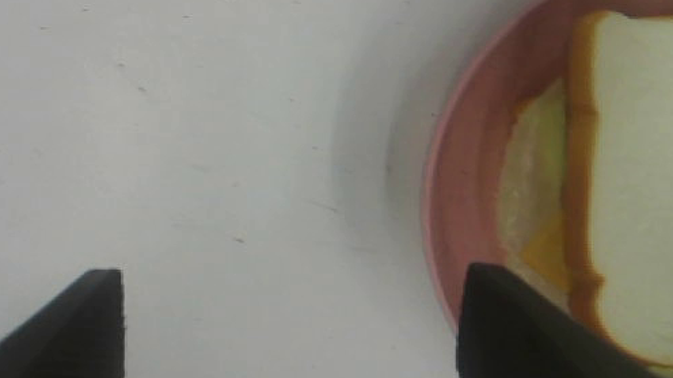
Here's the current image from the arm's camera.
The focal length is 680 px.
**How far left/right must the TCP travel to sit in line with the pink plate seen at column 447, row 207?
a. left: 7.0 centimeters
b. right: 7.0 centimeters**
b.

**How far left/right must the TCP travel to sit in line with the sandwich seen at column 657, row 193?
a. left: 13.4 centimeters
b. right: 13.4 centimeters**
b.

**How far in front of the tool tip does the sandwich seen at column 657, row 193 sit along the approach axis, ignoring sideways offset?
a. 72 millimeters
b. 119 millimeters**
b.

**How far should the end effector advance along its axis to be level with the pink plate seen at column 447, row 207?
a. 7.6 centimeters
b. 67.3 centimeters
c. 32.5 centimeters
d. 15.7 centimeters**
d.

